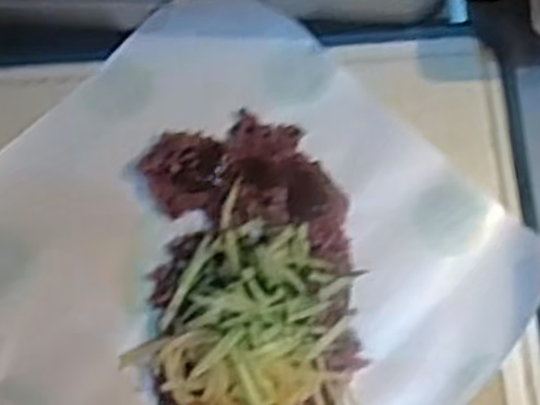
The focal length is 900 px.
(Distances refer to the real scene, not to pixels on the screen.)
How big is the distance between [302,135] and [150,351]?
0.515ft

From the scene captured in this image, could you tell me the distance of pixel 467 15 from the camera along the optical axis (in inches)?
22.10

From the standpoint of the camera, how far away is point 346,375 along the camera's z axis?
1.652ft

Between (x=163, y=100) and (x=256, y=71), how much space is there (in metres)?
0.06

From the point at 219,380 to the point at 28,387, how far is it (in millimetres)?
113

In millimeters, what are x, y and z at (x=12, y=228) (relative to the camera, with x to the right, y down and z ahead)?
(-152, 15, 525)

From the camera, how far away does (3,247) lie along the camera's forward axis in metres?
0.52

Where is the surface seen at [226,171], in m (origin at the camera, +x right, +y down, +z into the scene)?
(-0.026, -0.018, 0.527)

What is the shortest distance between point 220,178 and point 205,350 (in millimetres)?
100

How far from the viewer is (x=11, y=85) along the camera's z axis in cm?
57.6

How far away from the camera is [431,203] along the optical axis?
0.54 m

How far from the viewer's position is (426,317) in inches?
20.22

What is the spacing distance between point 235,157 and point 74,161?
0.10m

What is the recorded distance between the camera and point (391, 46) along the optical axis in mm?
567

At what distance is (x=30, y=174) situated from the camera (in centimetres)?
53.5

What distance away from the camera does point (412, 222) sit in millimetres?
533

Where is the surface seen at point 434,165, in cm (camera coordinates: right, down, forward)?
(9.8, -2.2, 54.4)

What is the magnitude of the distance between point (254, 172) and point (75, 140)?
0.11m
